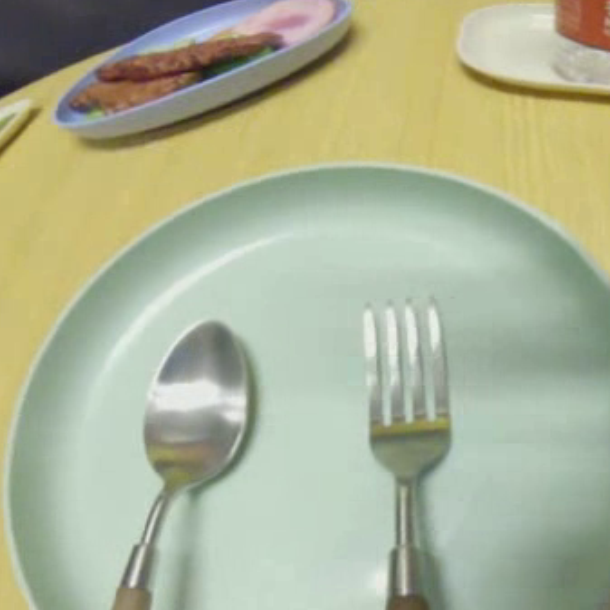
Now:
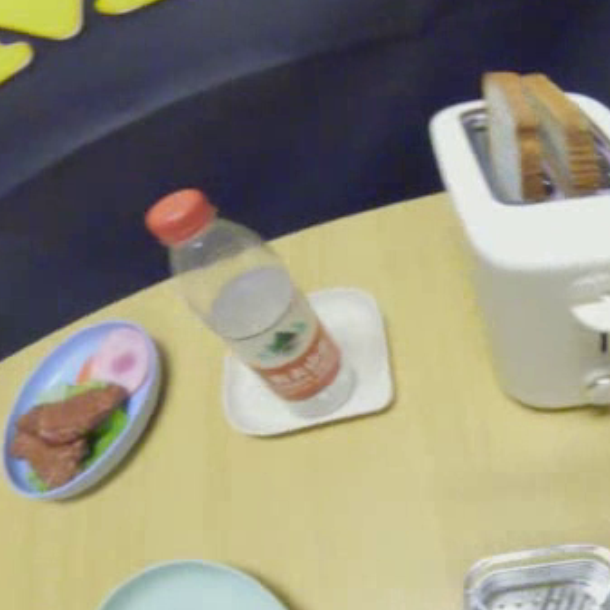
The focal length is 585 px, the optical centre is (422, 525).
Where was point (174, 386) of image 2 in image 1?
[370, 34]
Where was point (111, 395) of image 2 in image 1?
[258, 39]
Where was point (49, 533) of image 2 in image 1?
[83, 183]
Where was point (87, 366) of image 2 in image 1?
[230, 27]
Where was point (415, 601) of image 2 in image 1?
out of view
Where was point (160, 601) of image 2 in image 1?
[265, 242]
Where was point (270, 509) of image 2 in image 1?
[530, 160]
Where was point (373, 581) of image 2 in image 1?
out of view
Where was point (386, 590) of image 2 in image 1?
out of view
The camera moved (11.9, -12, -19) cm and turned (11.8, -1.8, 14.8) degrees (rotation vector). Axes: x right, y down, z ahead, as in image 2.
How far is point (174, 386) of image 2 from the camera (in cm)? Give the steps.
In image 1: (370, 34)
Lens distortion: too large to triangulate
Estimated depth ~ 48.2 cm
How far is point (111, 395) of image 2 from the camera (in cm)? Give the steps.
In image 1: (258, 39)
Lens distortion: too large to triangulate
Estimated depth ~ 46.3 cm
